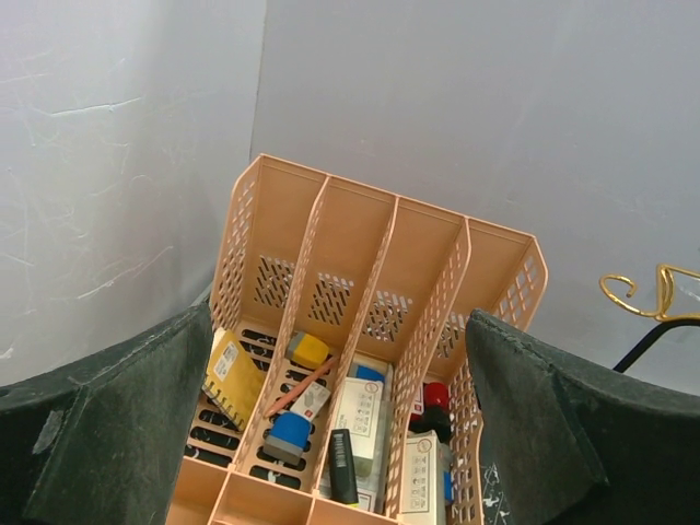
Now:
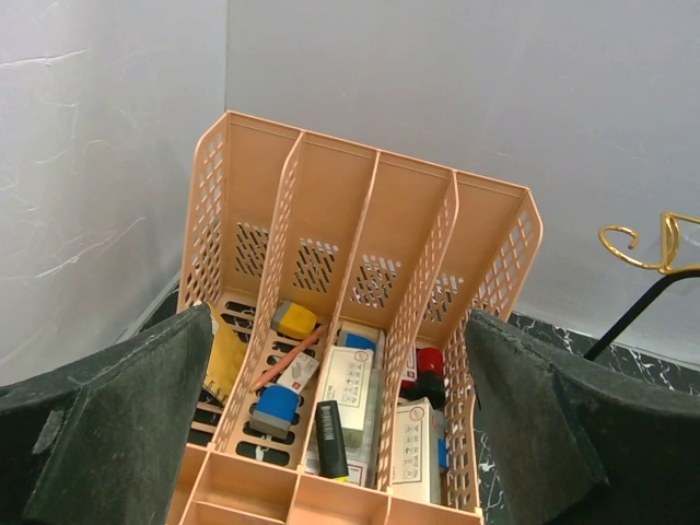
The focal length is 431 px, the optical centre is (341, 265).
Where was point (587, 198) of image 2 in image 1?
[588, 246]
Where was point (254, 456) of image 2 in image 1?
[267, 480]
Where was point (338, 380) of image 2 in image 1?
[350, 409]
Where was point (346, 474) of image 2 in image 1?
[356, 501]
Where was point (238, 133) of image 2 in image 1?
[269, 175]
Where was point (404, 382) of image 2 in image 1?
[412, 414]
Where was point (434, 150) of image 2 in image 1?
[445, 195]
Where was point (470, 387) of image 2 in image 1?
[476, 422]
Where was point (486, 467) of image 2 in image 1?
[489, 502]
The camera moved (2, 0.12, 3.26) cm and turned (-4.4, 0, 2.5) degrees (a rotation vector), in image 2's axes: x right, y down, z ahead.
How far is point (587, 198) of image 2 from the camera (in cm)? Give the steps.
In image 1: (588, 246)
Lens distortion: small
With the camera's turn undone = (588, 246) rotated by (4.4, 0, -2.5) degrees = (588, 202)
Shift in y = 202 - 198 = 4 px, too small to triangulate
Depth by eye ~ 61.1 cm
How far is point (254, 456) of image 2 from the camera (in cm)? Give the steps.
In image 1: (267, 480)
Lens distortion: small
With the camera's turn undone = (267, 480) rotated by (4.4, 0, -2.5) degrees = (278, 443)
Shift in x = 278 - 254 = 24 px
Pixels from centre = 278 - 341 = -63 px
Depth = (focal length * move right - pixels from centre * move ahead) / shift = (431 * 2 - (-63) * 3.26) / 24 = (862 - (-205.38)) / 24 = 1067.38 / 24 = 44.5 cm
